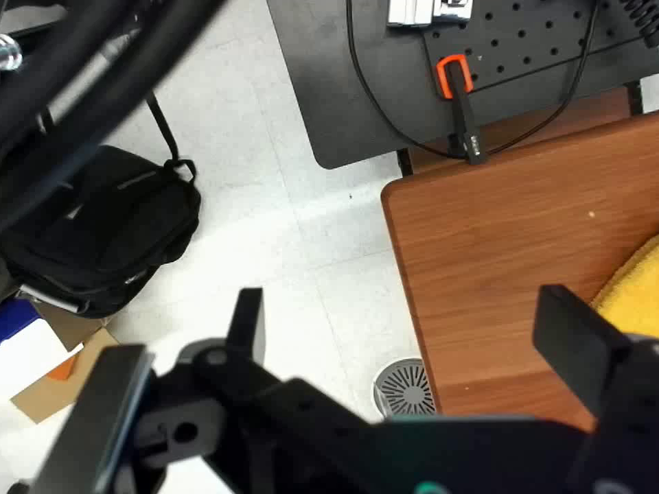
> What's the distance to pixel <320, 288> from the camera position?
about 4.7 feet
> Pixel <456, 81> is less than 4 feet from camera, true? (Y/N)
Y
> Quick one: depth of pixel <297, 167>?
about 4.4 feet
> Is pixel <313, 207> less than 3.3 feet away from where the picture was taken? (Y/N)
N
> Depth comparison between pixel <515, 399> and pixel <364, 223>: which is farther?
pixel <364, 223>
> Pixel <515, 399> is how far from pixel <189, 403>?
about 1.8 feet
